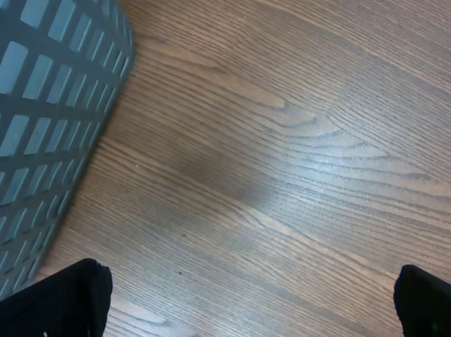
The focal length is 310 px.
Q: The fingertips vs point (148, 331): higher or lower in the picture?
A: Higher.
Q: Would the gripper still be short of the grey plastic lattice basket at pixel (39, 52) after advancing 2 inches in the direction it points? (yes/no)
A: Yes.
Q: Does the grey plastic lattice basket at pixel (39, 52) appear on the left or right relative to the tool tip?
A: left
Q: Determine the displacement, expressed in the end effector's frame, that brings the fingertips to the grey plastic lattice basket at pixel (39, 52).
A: 4.5 inches left, 2.3 inches up, 4.2 inches forward.
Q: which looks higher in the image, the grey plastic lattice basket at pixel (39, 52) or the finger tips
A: The grey plastic lattice basket at pixel (39, 52).
